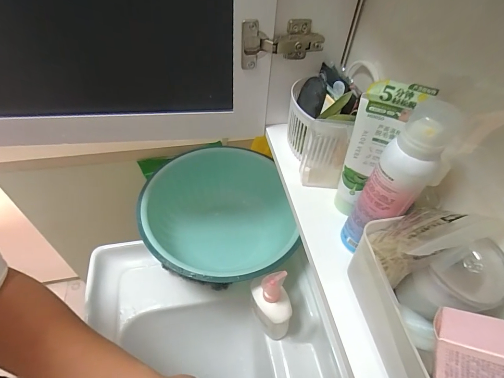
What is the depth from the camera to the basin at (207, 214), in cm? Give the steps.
Opposite edges: (136, 217), (294, 217)
Physical size parallel to the image plane ≈ 35.5 cm
Size in pixels = 294 − 136 = 158 px
Focal length ≈ 300 px
Distance from the camera = focal length × physical size ÷ size in pixels = 300 × 35.5 ÷ 158 = 67.4 cm
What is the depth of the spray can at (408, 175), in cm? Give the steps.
Opposite edges: (434, 98), (352, 252)
Physical size parallel to the image plane ≈ 16.2 cm
Size in pixels = √((434 − 352)² + (252 − 98)²) = 174 px
Distance from the camera = focal length × physical size ÷ size in pixels = 300 × 16.2 ÷ 174 = 27.9 cm
